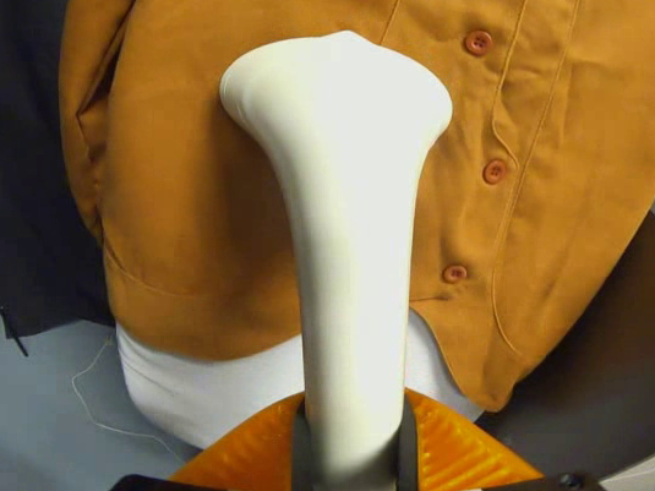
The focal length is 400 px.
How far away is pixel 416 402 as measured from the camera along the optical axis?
130 mm

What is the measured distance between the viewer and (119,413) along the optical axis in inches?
36.32

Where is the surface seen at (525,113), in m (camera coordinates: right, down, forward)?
(0.112, -0.086, 0.196)

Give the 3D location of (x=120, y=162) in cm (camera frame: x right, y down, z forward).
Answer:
(-12.3, -5.4, 21.0)

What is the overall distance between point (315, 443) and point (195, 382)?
0.673 ft

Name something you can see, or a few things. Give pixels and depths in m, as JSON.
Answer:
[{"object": "white garment steamer", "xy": [340, 233], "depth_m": 0.118}, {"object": "white undergarment", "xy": [203, 392], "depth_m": 0.287}, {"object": "mustard-brown shirt", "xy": [301, 12], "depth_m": 0.174}]

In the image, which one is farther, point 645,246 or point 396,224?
point 645,246

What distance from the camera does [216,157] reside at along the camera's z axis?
0.208 m

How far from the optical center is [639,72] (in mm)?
170

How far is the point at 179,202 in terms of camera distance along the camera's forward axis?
0.723 feet

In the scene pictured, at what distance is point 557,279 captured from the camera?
0.238 metres

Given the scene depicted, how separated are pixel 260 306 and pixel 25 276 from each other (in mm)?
946

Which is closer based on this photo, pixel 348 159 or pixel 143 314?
pixel 348 159

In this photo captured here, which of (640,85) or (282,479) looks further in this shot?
(640,85)

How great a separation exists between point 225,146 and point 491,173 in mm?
151

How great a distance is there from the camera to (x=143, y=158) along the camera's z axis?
20.7 cm

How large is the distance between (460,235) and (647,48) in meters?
0.192

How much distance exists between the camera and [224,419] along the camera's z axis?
11.41 inches
